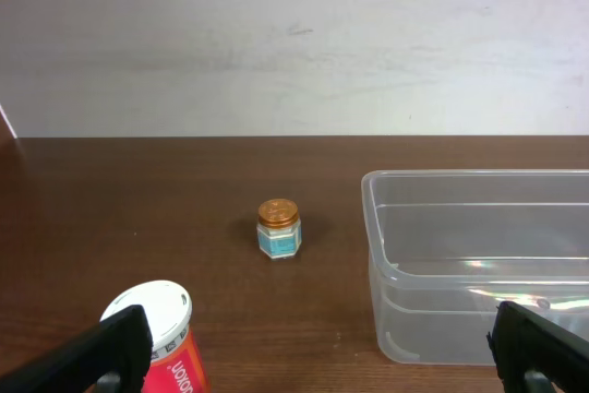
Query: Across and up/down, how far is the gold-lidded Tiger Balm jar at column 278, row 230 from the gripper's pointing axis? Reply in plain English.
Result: To center the gold-lidded Tiger Balm jar at column 278, row 230 on the tool axis, the gripper moves 44 millimetres left and 107 millimetres down.
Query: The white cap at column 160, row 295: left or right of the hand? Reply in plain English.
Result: For alignment with the white cap at column 160, row 295, the direction of travel is left.
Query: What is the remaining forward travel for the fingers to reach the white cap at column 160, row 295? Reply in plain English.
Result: The forward offset of the white cap at column 160, row 295 from the gripper's fingertips along the gripper's pointing direction is 56 millimetres.
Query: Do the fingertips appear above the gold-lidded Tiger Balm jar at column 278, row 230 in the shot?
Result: No.
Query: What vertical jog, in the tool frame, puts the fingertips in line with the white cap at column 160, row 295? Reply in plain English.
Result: In the tool frame, the vertical correction needed to align with the white cap at column 160, row 295 is 41 millimetres down.
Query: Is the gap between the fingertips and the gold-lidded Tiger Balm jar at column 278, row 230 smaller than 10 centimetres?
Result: No.
